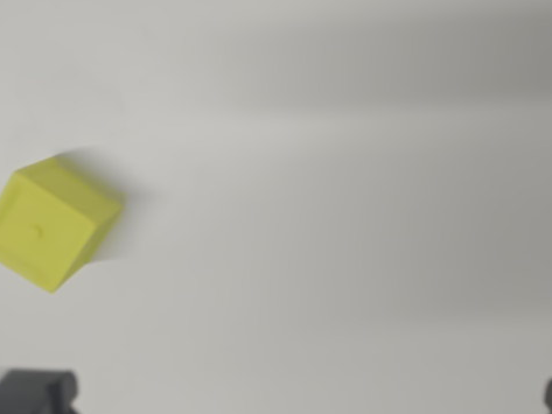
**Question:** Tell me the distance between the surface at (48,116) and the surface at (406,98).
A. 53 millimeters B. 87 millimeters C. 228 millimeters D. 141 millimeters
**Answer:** C.

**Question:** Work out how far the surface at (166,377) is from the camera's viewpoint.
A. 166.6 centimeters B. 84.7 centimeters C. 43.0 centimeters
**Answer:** C.

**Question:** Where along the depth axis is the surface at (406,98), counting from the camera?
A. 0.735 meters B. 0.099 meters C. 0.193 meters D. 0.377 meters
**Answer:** D.

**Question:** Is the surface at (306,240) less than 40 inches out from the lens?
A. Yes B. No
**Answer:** A.

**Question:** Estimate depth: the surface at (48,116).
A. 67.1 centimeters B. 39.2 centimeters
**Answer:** B.

